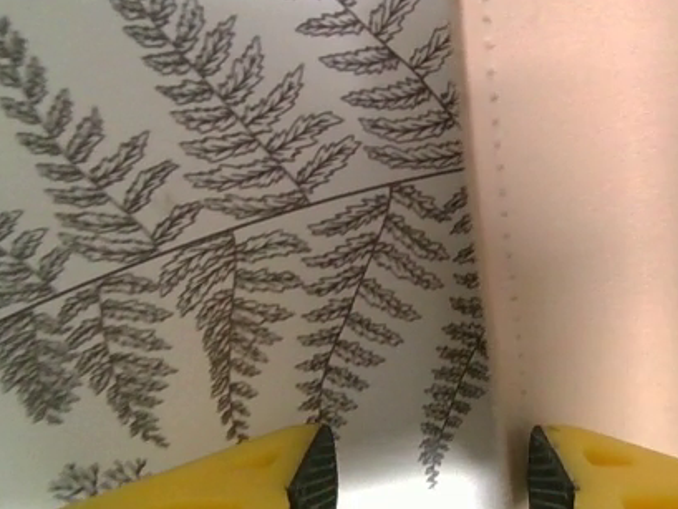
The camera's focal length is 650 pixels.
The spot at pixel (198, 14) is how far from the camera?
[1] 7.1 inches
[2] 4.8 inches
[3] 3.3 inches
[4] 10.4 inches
3
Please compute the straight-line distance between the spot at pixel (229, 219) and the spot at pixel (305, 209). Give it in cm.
1.1 centimeters
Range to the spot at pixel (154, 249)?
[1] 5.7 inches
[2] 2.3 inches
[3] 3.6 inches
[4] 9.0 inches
3
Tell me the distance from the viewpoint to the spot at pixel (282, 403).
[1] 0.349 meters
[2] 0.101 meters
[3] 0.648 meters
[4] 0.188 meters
2
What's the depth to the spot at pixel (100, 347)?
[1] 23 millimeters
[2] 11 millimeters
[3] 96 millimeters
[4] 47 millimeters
3
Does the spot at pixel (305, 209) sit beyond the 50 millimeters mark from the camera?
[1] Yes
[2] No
1
